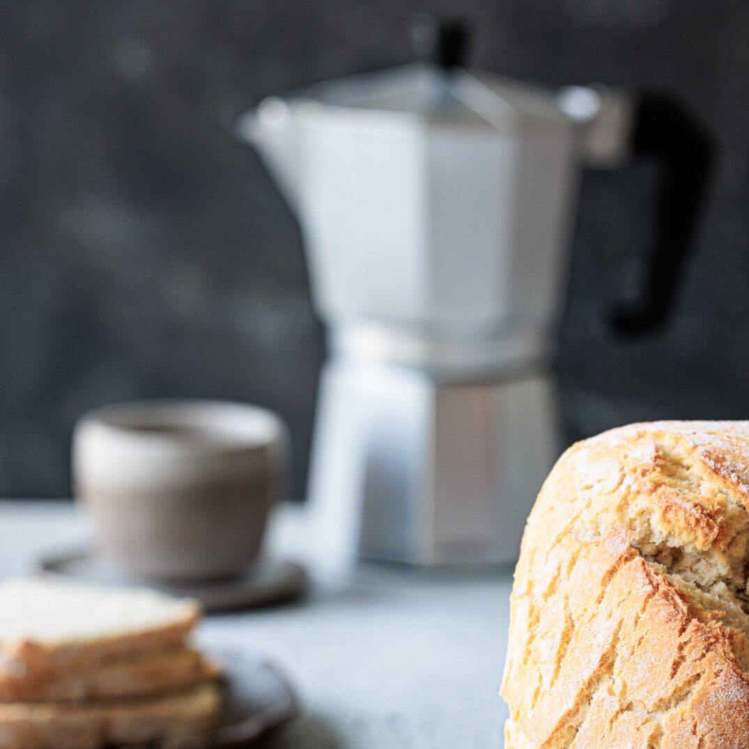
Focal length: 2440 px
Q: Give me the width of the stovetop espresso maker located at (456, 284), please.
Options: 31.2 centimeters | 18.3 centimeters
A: 18.3 centimeters
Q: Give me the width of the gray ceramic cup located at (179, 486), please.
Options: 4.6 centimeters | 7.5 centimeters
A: 7.5 centimeters
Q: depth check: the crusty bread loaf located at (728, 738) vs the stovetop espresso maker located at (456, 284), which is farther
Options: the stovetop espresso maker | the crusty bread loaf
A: the stovetop espresso maker
